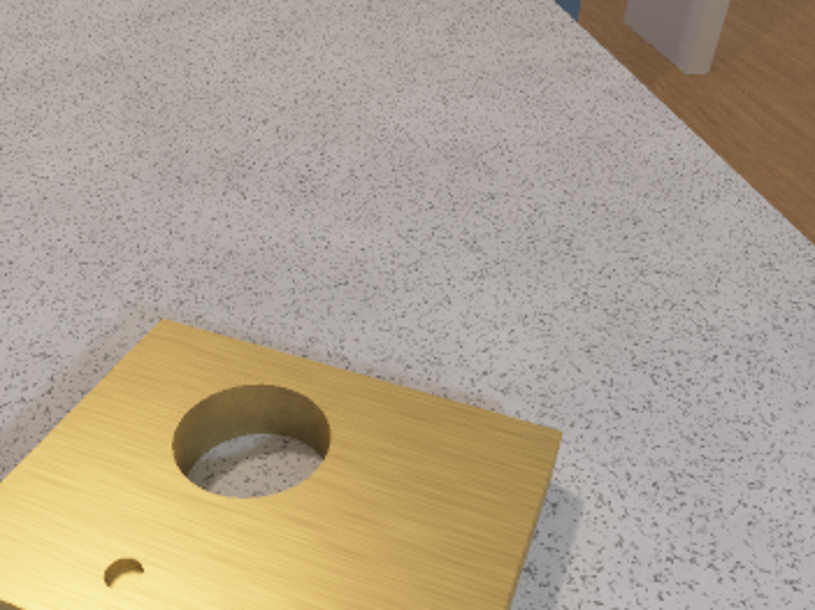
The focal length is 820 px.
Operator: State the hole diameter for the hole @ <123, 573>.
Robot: 1.1cm
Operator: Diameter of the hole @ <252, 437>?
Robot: 5.3cm
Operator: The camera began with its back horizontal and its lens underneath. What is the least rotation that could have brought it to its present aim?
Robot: 53°
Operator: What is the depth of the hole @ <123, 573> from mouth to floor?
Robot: 0.5cm
